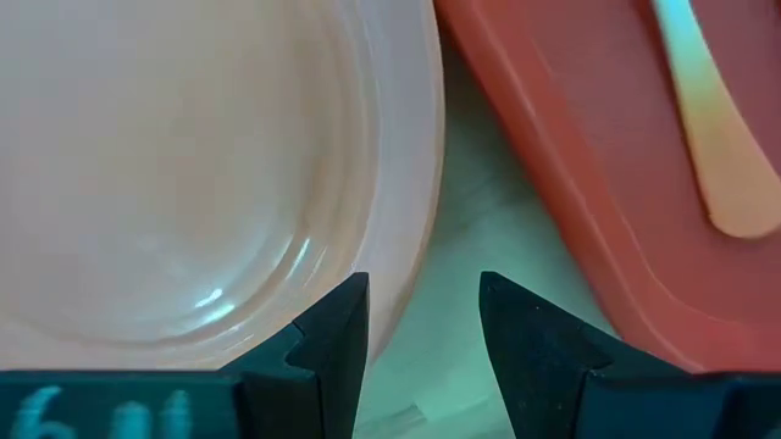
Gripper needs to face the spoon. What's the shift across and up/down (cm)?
9.9 to the right / 2.5 up
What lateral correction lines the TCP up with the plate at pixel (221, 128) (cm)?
6.9 to the left
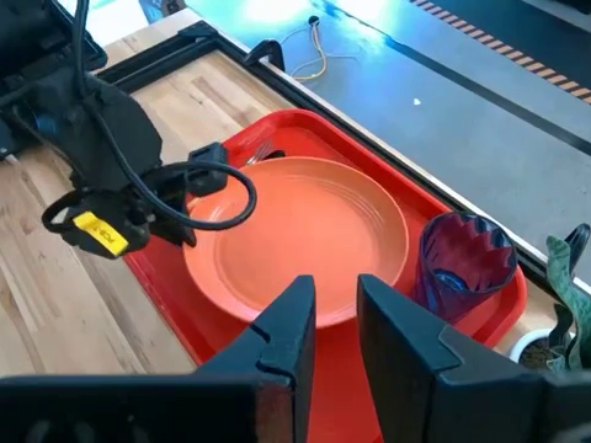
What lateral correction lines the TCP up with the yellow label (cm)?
17.7 to the left
